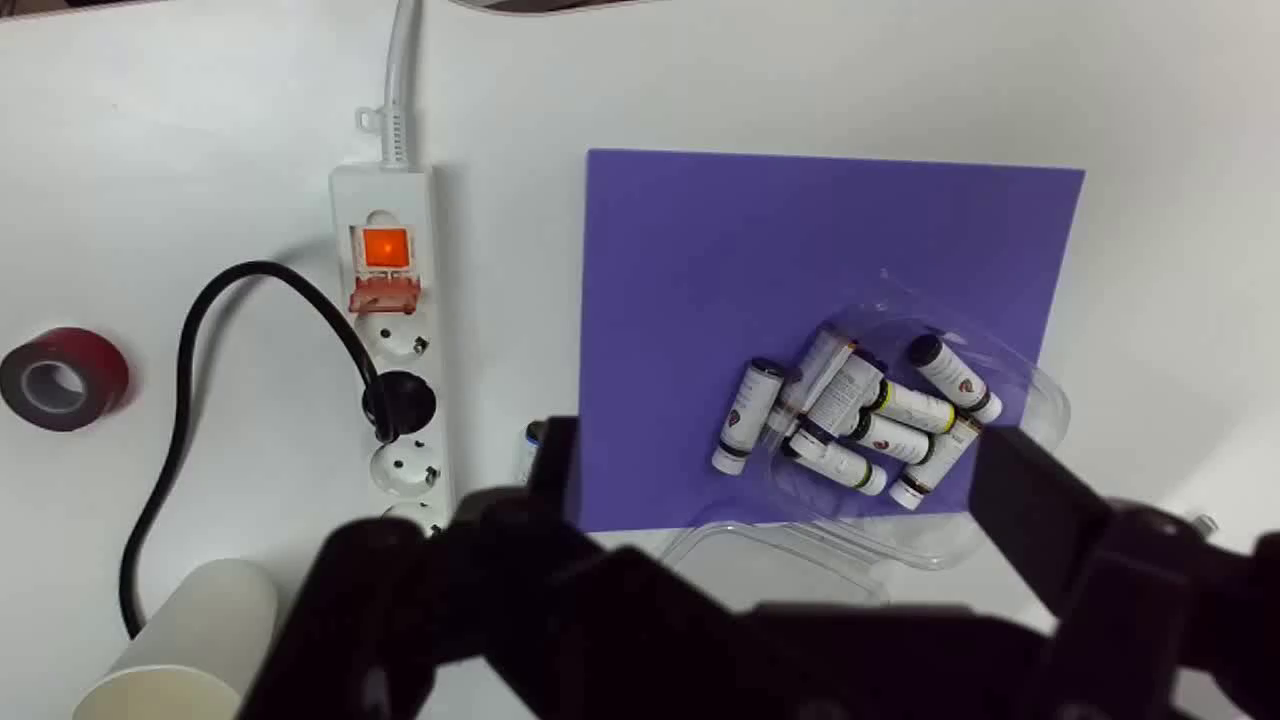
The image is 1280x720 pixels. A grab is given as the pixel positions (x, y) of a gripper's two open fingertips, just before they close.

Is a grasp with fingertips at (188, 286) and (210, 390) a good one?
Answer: No

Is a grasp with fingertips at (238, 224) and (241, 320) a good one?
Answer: Yes

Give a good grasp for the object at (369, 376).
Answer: [[315, 343], [409, 317]]

